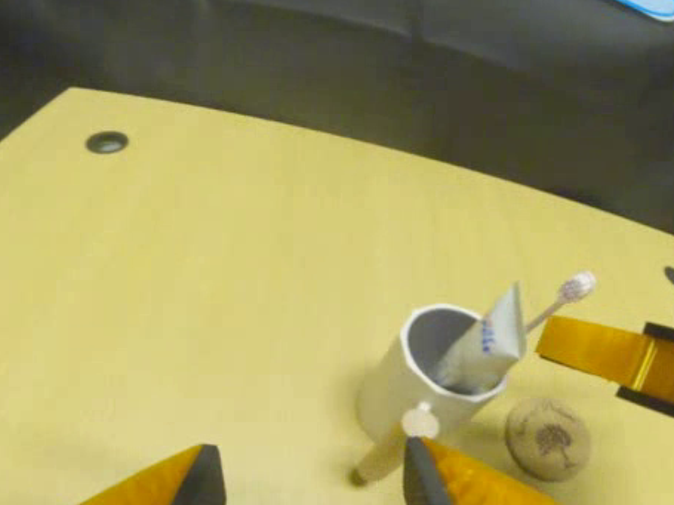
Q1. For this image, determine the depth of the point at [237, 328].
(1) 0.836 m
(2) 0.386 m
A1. 2

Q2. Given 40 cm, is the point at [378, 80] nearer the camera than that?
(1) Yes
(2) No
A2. 2

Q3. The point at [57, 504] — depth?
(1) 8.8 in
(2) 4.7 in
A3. 1

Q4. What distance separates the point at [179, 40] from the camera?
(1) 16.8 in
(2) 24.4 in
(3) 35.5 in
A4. 2

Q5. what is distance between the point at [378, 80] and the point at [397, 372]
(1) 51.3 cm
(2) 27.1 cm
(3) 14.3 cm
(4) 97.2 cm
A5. 1

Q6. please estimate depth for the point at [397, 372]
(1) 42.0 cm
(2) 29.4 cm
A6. 2

